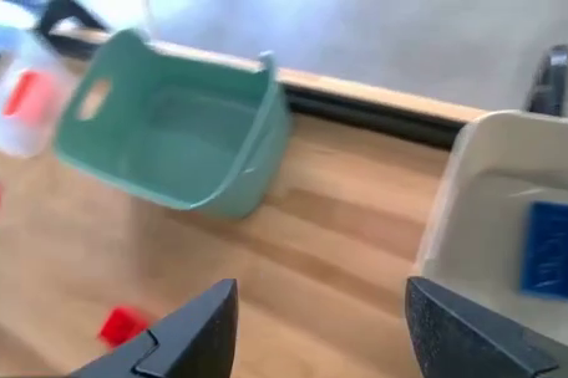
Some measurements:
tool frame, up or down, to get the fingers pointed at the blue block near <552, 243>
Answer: down
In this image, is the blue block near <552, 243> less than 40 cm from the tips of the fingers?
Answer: Yep
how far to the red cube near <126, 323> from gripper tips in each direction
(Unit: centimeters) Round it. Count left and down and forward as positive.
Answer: 16, 16, 21
